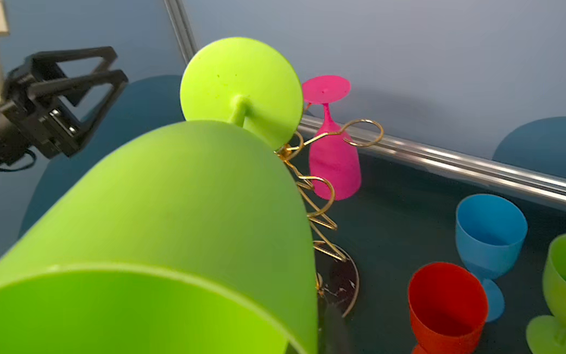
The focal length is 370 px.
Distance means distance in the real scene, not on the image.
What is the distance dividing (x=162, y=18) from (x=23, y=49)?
0.319m

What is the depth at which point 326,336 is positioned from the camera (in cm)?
8.6

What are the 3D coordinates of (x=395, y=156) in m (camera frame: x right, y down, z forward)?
(0.237, -0.045, 0.751)

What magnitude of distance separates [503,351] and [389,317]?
0.510ft

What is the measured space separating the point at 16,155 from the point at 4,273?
0.375 meters

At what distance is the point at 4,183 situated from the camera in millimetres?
779

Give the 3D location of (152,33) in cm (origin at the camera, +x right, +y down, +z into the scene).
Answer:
(-32.8, -34.7, 91.8)

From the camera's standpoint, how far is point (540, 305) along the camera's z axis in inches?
21.51

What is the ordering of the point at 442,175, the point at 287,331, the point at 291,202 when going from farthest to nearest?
the point at 442,175, the point at 291,202, the point at 287,331

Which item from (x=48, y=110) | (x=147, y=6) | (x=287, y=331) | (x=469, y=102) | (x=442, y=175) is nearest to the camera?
(x=287, y=331)

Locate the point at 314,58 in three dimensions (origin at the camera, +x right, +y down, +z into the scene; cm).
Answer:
(7.2, -24.9, 78.4)

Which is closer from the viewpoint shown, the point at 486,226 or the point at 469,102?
the point at 486,226

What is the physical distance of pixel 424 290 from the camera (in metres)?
0.455

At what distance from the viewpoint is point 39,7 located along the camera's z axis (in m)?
0.719

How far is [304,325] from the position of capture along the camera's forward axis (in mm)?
78

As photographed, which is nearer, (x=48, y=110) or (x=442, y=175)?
(x=48, y=110)

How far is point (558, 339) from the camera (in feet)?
1.658

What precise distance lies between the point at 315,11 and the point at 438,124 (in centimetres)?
33.0

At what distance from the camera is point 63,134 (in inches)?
14.47

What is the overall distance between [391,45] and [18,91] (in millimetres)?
569

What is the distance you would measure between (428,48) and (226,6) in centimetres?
48.2

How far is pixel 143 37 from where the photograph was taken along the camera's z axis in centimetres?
90.3

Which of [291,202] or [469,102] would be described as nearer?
[291,202]
